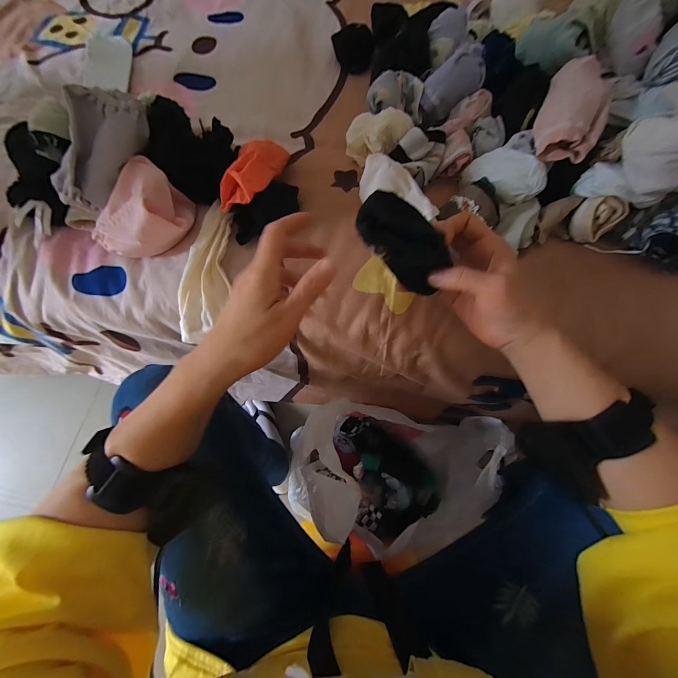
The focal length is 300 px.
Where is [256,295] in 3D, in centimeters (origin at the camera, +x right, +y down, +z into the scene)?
(-6.2, -3.3, 22.8)

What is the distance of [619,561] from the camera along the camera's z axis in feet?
0.81

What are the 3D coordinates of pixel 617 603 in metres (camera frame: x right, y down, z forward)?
(0.223, 0.212, 0.244)

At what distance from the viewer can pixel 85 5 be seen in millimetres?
559

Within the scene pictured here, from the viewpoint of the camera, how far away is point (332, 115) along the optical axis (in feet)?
1.55

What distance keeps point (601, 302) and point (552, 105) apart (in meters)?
0.22

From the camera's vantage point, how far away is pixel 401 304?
351 millimetres

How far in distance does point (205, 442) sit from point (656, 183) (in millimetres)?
524

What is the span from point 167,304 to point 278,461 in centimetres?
37.3

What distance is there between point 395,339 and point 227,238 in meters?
0.23

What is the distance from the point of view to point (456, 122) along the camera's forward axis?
1.279 ft

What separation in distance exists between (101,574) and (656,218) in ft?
2.04

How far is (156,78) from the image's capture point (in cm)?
48.8

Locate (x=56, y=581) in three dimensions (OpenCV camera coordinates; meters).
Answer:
(-0.185, 0.159, 0.199)

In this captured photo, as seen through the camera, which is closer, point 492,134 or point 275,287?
point 275,287

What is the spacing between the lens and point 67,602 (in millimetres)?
197

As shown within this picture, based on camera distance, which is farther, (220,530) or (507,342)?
(220,530)

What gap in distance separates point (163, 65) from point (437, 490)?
91.9 centimetres

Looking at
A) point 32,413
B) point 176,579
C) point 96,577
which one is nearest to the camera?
point 96,577

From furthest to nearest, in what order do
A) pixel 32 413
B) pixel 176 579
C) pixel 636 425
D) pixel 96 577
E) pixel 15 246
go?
pixel 32 413 → pixel 15 246 → pixel 176 579 → pixel 636 425 → pixel 96 577

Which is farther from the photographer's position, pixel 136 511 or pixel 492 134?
pixel 492 134

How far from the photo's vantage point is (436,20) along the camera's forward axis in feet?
1.38

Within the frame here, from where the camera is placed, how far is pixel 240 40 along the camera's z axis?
544 mm
